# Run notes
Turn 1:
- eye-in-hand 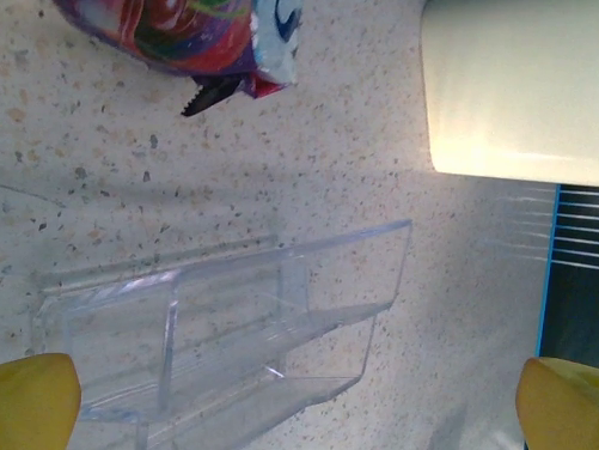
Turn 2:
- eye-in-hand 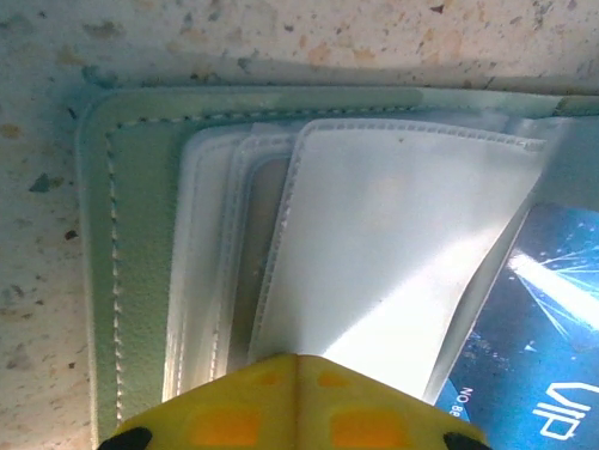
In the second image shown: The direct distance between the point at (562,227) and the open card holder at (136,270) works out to 92 mm.
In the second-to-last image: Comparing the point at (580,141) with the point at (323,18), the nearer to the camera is the point at (323,18).
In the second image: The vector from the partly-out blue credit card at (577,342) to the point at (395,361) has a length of 45 mm.
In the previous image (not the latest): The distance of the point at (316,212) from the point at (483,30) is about 153 mm.
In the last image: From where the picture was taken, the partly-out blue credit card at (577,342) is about 115 mm away.
